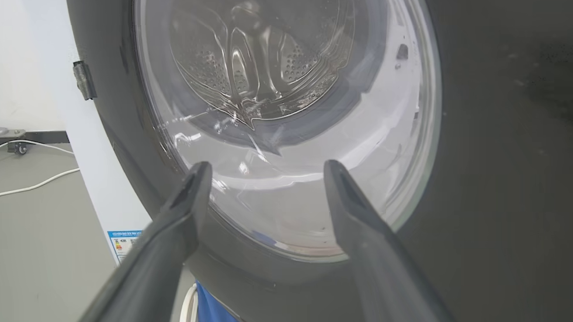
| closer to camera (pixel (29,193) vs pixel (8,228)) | Pixel (8,228) |
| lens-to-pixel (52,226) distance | 0.714m |
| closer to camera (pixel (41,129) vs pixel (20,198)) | Pixel (20,198) |
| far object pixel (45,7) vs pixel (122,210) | Pixel (122,210) |
